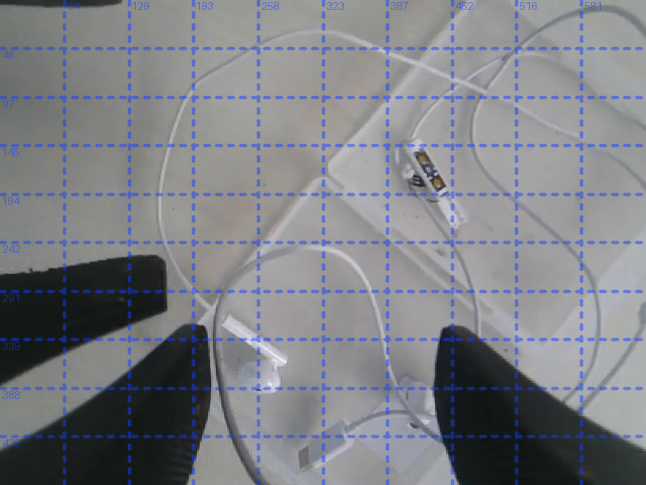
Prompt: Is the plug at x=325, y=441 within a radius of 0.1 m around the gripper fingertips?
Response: Yes.

